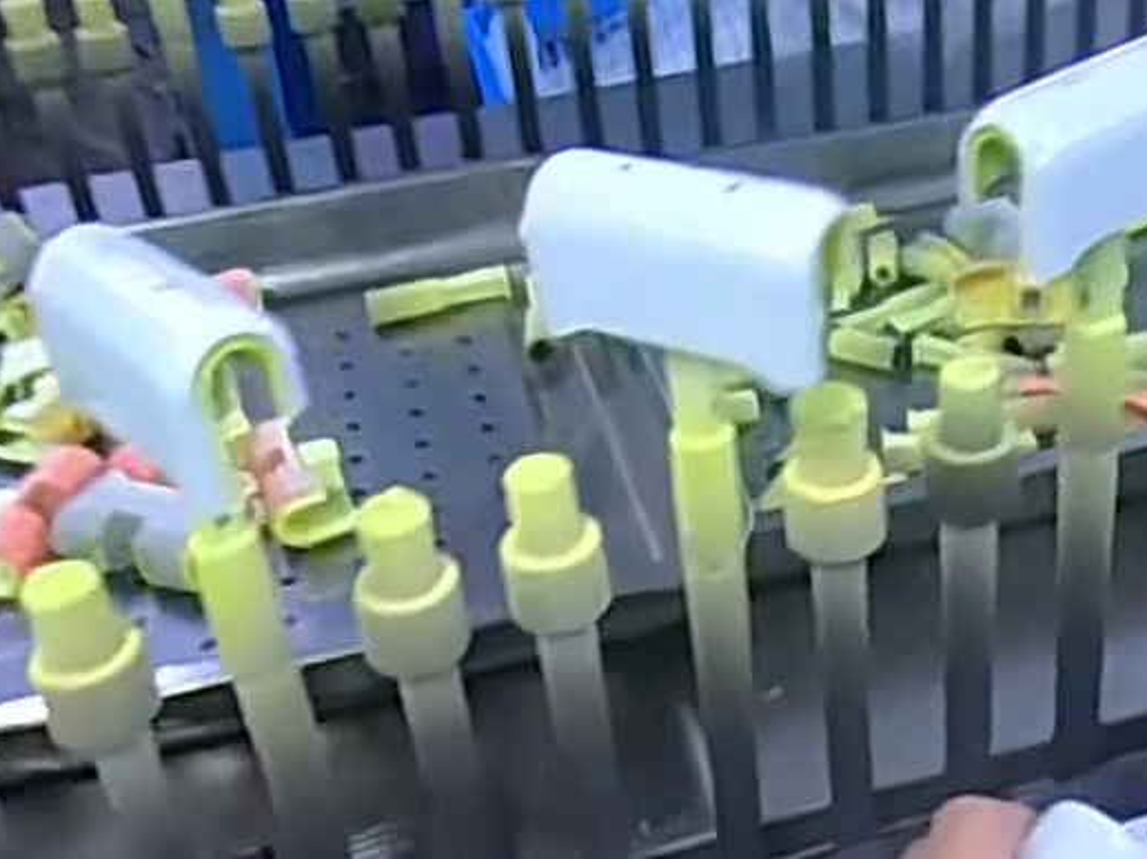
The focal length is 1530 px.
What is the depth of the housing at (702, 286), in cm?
34.7
